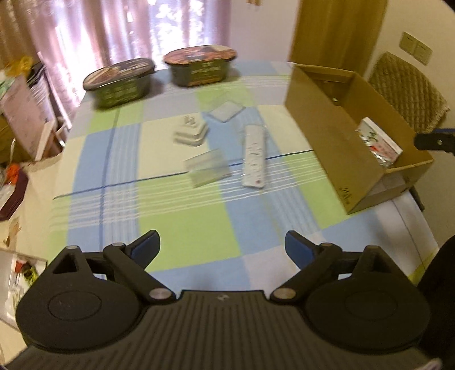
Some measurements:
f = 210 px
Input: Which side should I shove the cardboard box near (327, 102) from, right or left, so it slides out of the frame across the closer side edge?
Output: left
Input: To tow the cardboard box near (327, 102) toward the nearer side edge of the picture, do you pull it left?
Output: no
